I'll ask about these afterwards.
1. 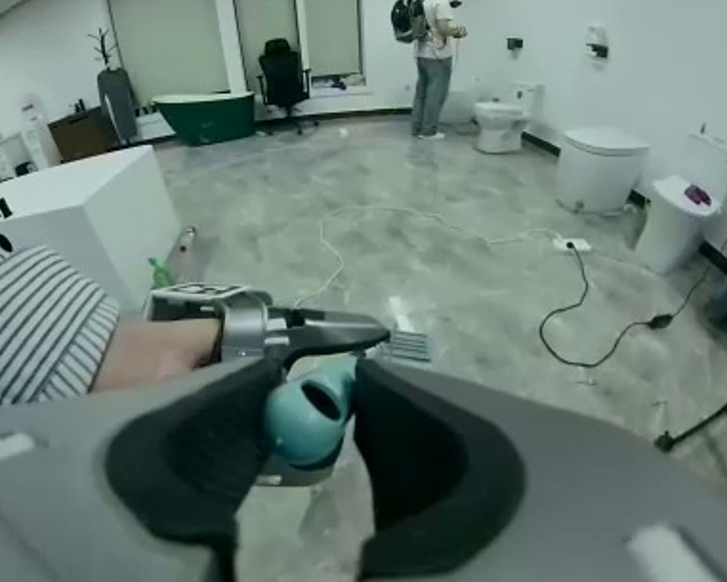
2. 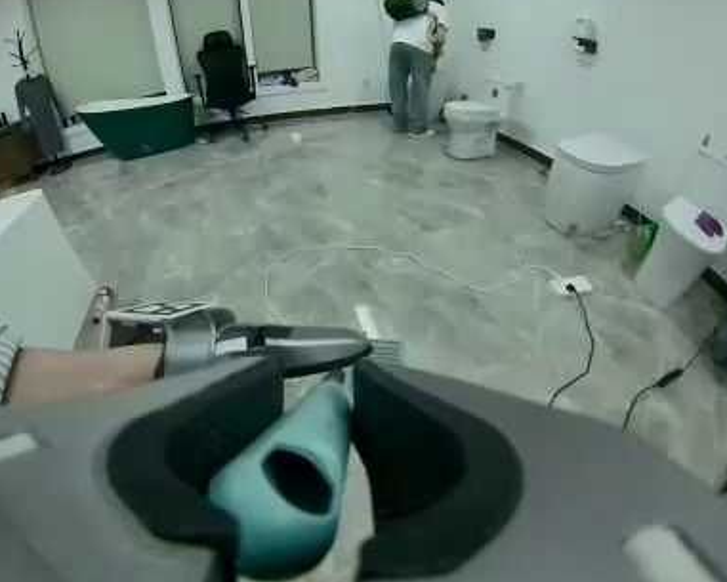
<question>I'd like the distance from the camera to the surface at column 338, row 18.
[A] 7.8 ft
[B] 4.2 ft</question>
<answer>A</answer>
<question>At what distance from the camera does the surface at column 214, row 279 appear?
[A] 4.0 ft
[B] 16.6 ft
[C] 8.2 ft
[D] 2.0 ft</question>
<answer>A</answer>
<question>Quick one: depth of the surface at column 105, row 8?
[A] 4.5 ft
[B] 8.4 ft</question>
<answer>A</answer>
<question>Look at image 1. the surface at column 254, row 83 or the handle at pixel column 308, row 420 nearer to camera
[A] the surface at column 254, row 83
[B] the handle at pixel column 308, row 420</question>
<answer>B</answer>
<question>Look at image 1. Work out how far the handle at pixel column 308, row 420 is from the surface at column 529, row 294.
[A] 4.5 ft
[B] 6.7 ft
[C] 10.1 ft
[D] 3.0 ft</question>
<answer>A</answer>
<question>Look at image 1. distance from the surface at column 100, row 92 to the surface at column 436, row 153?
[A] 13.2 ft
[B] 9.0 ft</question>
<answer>A</answer>
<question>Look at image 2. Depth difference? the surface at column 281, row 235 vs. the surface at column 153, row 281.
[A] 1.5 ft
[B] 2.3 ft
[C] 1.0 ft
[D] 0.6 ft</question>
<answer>C</answer>
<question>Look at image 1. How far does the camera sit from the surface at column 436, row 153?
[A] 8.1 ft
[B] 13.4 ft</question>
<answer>A</answer>
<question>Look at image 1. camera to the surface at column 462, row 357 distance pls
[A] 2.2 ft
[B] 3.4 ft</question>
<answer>B</answer>
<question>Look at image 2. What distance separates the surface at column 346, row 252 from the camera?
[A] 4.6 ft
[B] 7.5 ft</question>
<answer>A</answer>
